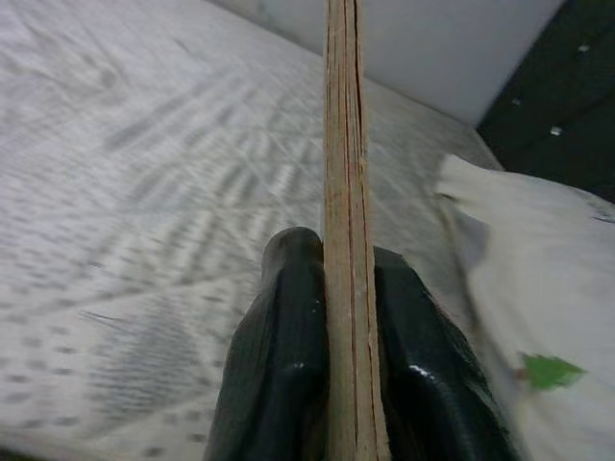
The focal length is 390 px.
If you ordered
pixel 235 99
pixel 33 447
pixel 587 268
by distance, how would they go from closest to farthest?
pixel 33 447 → pixel 587 268 → pixel 235 99

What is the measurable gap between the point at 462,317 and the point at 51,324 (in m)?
0.445

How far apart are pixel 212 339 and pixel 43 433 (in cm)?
12.3

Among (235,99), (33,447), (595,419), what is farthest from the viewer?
(235,99)

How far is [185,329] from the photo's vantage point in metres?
0.320

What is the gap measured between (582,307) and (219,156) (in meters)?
0.463

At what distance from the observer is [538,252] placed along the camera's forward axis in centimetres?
44.0

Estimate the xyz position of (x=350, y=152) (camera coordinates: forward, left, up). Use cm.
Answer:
(7.9, -0.8, 1.6)

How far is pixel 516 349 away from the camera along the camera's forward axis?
373mm

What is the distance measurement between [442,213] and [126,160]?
0.512 meters

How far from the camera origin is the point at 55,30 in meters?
0.660

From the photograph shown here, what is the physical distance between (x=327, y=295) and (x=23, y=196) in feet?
1.288

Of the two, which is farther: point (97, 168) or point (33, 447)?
point (97, 168)

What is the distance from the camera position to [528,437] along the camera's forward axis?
32.1cm

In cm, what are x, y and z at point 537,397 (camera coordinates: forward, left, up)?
(32.9, -19.2, -14.1)

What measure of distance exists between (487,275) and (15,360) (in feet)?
1.509

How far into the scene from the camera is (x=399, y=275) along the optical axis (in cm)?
7.1

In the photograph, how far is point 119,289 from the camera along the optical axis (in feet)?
1.059

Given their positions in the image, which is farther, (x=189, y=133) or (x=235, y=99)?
(x=235, y=99)

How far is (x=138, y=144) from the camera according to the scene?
493 millimetres

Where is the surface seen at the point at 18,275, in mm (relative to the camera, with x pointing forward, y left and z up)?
(298, 222, -34)

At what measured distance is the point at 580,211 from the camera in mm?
506
